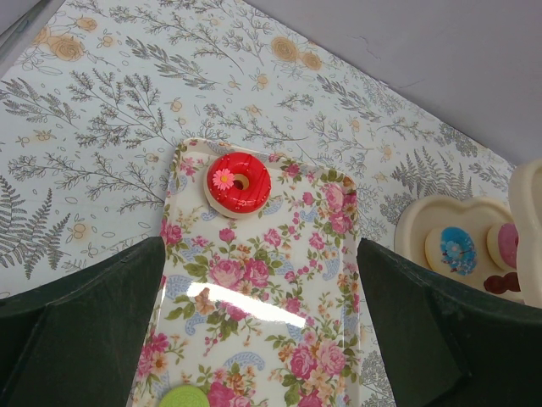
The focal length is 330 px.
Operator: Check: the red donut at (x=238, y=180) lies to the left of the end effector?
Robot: yep
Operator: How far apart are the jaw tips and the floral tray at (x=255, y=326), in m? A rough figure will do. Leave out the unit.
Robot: 0.20
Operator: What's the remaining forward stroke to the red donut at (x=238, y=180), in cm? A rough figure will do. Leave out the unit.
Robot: 15
